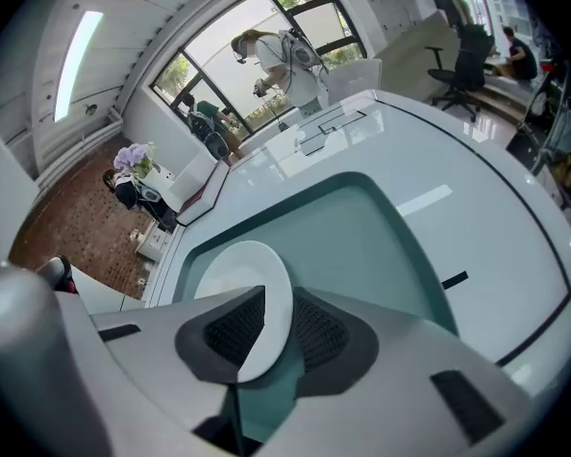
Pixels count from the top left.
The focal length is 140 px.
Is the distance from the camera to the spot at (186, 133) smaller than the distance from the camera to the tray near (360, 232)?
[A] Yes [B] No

[B] No

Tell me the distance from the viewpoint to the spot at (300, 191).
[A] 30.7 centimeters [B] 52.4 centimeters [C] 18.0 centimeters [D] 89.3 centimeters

[C] 18.0 centimeters

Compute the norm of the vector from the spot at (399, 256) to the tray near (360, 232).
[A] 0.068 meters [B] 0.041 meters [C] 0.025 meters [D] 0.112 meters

[B] 0.041 meters

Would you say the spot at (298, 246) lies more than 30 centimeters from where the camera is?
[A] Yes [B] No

[B] No

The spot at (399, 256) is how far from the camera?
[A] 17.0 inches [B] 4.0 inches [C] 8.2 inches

[B] 4.0 inches

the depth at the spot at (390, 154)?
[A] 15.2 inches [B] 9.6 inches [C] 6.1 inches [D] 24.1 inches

[C] 6.1 inches

